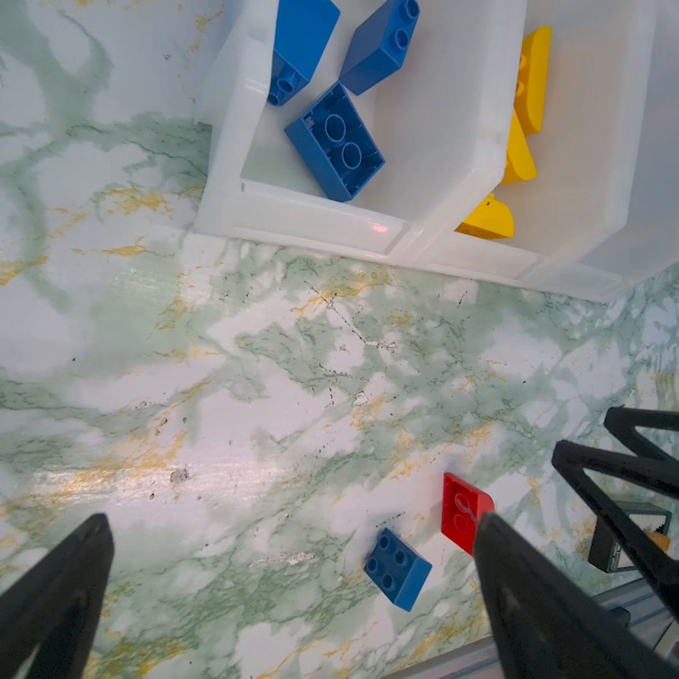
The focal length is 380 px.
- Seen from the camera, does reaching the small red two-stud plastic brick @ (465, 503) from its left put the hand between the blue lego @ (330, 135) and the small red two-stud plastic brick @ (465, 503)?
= yes
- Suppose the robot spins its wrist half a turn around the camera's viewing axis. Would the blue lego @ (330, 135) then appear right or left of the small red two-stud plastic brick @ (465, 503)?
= right
